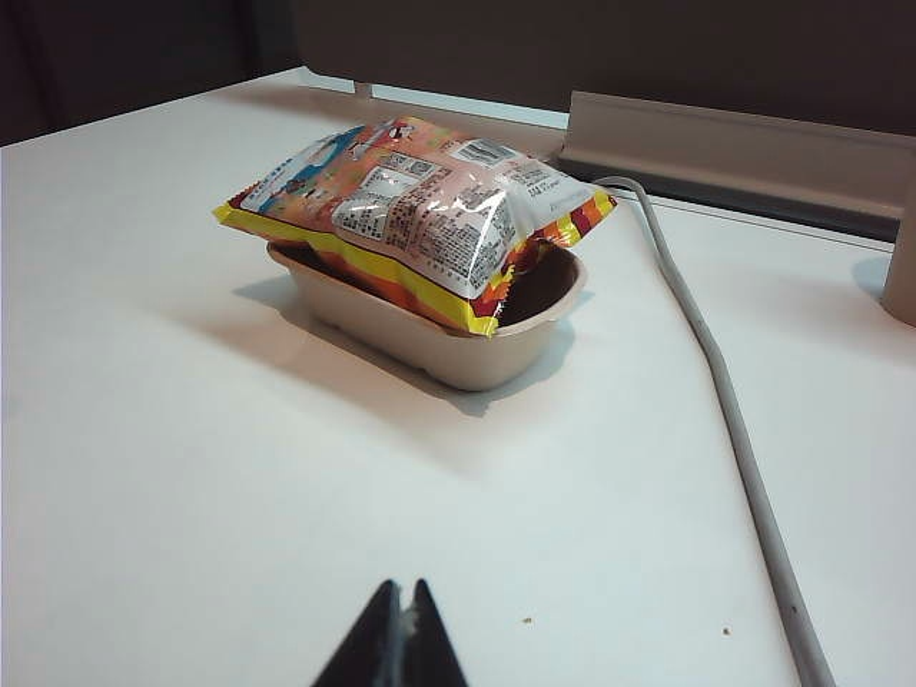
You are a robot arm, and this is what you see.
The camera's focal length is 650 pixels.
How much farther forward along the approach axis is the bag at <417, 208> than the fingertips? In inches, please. 9.4 inches
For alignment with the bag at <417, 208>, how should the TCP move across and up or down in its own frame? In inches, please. left 0.8 inches and down 1.1 inches
